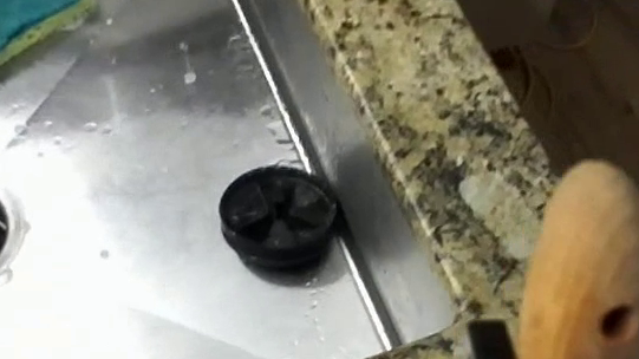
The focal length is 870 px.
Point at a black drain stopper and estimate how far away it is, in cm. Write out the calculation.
Position in the image: (276, 207)
Endpoints: (221, 218), (337, 218)
Size in pixels = 337 - 221 = 116 px
Actual size ≈ 8.3 cm
Depth = focal length · actual size / size in pixels = 870 · 8.3 / 116 = 62.3 cm
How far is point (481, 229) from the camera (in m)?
0.482
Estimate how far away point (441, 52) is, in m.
0.538
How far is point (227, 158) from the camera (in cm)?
67.7
